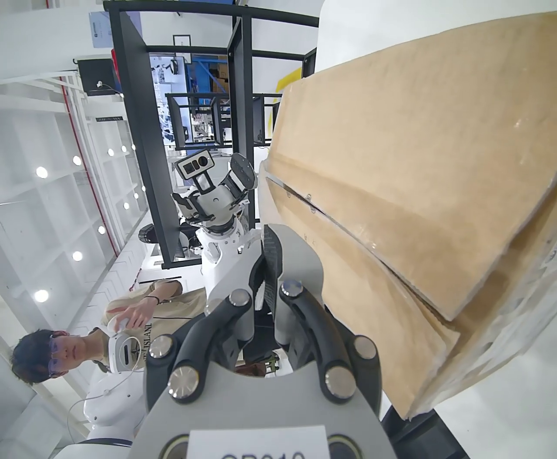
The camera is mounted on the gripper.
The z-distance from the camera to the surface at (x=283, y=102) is 0.284 meters.
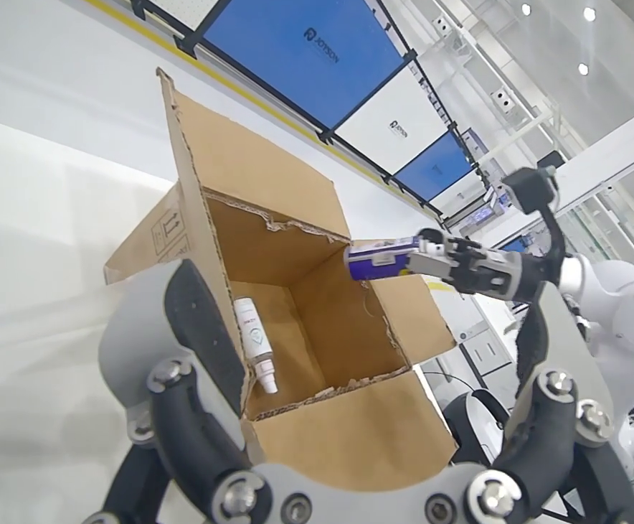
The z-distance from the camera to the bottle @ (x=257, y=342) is 0.474 meters.
